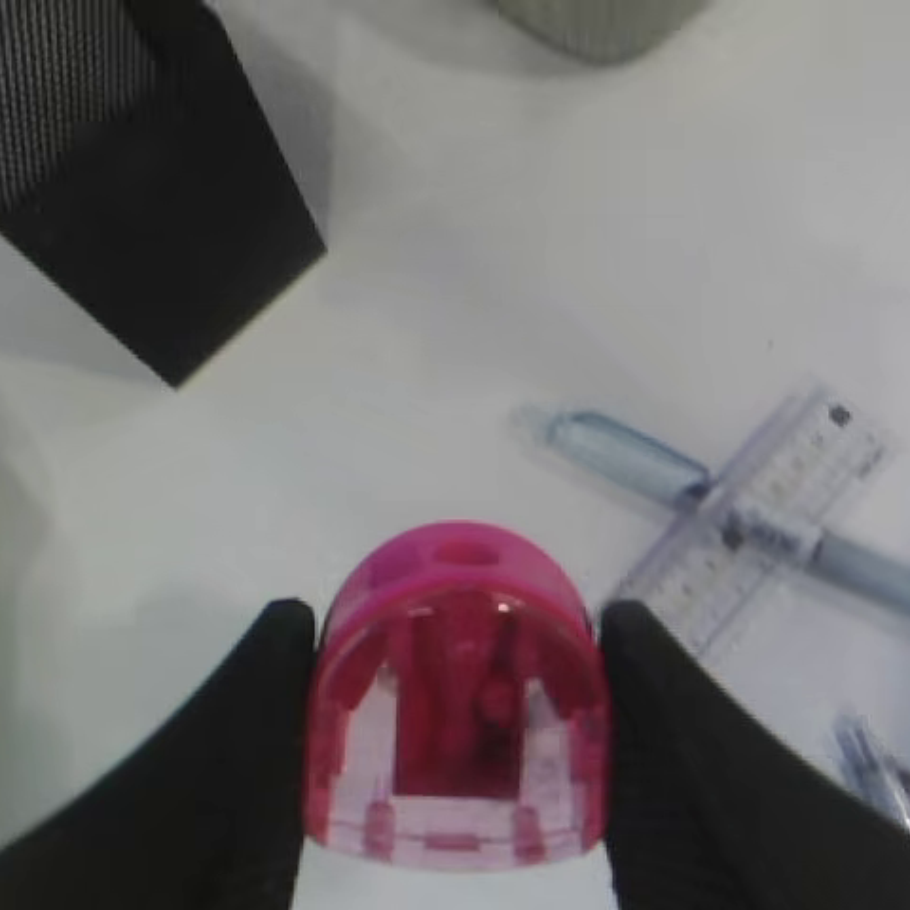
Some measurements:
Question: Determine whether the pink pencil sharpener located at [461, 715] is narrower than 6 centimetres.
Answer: Yes.

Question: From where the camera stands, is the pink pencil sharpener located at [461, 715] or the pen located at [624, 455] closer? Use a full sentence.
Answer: In the comparison between the pink pencil sharpener located at [461, 715] and the pen located at [624, 455], the closer to the camera is the pink pencil sharpener.

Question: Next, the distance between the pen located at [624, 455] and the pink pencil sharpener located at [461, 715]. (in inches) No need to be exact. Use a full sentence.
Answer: A string stretched from the pen located at [624, 455] to the pink pencil sharpener located at [461, 715] would measure 7 inches.

